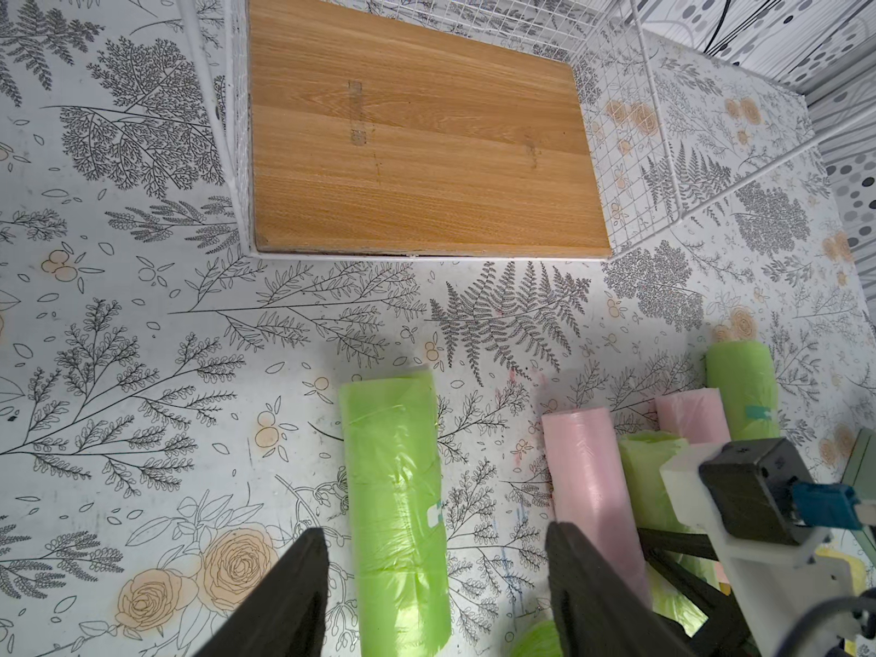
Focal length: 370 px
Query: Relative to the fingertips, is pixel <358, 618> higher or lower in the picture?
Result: Pixel <358, 618> is lower in the picture.
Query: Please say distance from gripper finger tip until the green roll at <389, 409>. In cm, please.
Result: Roughly 11.0 centimetres.
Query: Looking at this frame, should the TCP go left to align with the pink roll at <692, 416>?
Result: no
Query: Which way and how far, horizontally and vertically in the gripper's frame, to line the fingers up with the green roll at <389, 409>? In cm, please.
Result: Go 2.4 centimetres to the left and 3.9 centimetres down.
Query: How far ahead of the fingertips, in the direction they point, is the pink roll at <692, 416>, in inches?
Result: It's 6.7 inches.
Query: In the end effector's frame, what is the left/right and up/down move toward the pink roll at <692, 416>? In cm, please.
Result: To center the pink roll at <692, 416> on the tool axis, the gripper moves 20.5 centimetres to the right and 10.2 centimetres down.
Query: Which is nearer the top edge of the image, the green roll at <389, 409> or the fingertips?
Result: The green roll at <389, 409> is nearer the top of the image than the fingertips.
